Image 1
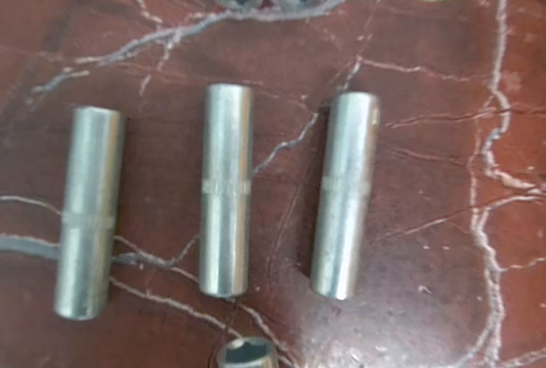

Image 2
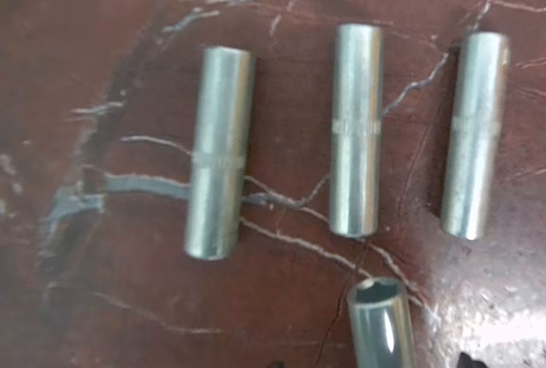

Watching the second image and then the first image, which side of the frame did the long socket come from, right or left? Right
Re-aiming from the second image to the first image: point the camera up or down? Up
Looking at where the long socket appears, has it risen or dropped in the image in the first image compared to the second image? Dropped
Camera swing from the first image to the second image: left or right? Left
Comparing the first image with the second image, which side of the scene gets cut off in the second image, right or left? Right
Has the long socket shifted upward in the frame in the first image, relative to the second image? No
